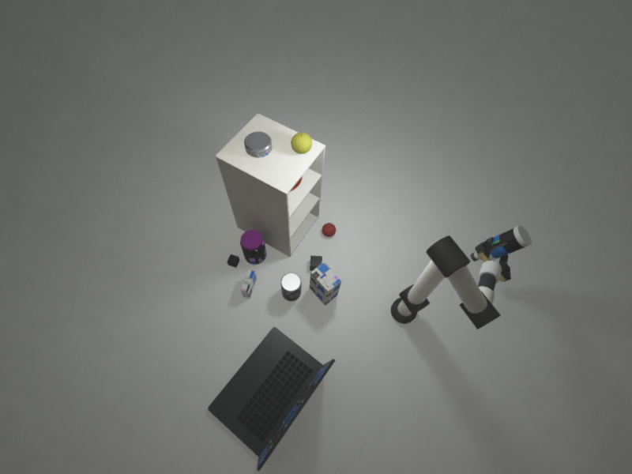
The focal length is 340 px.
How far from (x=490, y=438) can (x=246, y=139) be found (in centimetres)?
123.6

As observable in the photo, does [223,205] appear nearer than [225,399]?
No

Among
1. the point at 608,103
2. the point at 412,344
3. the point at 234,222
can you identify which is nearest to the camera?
the point at 412,344

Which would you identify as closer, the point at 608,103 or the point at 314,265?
the point at 314,265

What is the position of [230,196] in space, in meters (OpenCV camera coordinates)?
(-0.311, -0.147, 1.248)

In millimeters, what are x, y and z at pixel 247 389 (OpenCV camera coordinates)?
(-227, 506, 1146)

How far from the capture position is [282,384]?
115.7 cm

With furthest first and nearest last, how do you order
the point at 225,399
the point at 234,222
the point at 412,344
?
the point at 234,222 > the point at 412,344 > the point at 225,399

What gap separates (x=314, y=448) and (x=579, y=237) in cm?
140.1

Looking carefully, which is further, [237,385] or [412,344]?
[412,344]

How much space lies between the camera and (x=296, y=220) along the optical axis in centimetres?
131.0

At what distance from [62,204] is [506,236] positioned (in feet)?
5.713

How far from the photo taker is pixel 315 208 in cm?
144.0

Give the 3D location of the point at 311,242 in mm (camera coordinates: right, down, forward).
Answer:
(-18, 25, 1435)

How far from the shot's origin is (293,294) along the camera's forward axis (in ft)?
4.068

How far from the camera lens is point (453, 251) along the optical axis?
820 millimetres

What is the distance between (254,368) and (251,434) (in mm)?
197

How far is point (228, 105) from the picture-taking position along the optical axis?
5.923ft

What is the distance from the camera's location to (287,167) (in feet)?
3.493

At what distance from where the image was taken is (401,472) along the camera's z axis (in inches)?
41.83

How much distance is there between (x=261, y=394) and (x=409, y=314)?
583 millimetres

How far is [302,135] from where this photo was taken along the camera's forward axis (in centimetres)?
104.9

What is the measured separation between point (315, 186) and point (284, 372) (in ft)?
2.229
